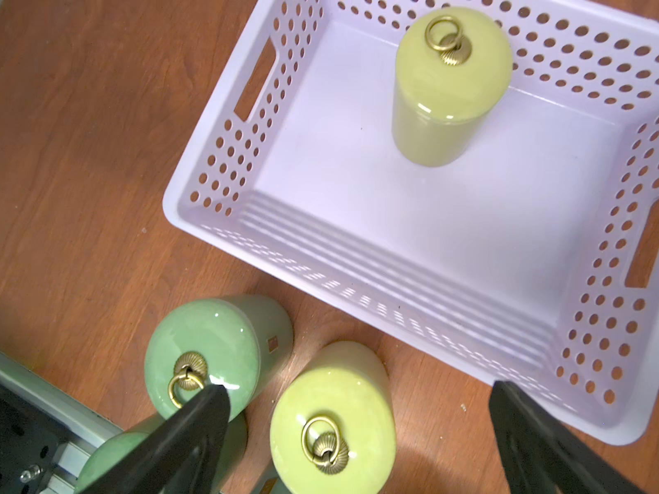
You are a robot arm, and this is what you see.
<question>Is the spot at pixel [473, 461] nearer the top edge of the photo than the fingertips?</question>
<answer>no</answer>
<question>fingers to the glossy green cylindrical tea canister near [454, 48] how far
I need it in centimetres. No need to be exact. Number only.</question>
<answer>20</answer>
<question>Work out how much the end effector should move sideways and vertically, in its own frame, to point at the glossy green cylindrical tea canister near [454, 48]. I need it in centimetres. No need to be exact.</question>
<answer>6 to the right; 11 up</answer>
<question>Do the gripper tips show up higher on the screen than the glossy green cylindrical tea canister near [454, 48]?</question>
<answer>no</answer>
